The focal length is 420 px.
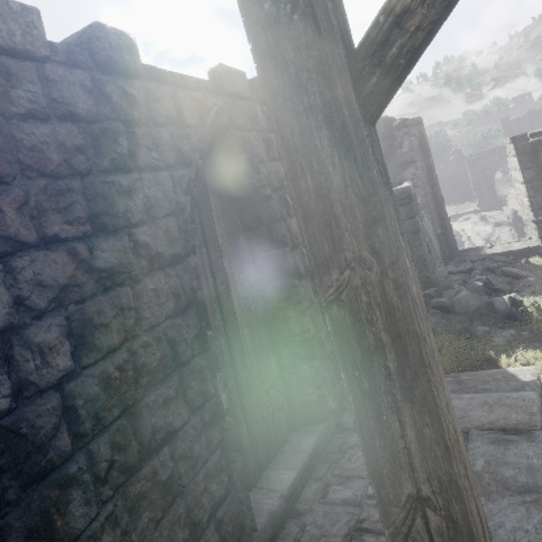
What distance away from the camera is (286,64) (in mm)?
1267

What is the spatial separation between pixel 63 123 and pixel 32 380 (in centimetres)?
166

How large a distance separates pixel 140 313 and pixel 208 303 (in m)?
1.37

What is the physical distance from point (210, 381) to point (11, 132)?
2.58 meters

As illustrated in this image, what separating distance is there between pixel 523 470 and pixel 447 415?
387 centimetres

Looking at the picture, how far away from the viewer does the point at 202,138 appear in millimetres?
4105

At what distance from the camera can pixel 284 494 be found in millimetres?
4787

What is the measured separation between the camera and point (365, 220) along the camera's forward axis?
4.28 feet

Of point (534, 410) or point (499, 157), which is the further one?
point (499, 157)

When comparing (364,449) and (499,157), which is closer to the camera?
(364,449)

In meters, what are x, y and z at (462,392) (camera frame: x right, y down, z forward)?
(2.72, 1.68, 6.53)

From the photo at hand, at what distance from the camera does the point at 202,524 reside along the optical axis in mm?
3598

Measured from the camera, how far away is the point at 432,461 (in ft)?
4.66

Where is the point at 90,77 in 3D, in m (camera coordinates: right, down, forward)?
(-1.37, -1.47, 2.93)

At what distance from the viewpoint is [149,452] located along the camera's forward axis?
317 cm

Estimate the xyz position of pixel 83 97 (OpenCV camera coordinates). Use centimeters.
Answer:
(-139, -128, 286)

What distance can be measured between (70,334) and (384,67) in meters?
2.38

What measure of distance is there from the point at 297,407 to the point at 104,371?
3465 millimetres

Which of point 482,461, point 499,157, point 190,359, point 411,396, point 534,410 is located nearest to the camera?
point 411,396

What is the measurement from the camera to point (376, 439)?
4.86ft

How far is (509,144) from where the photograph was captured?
1895cm

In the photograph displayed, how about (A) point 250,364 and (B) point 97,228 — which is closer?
(B) point 97,228

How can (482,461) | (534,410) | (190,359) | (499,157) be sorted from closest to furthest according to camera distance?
(190,359)
(482,461)
(534,410)
(499,157)
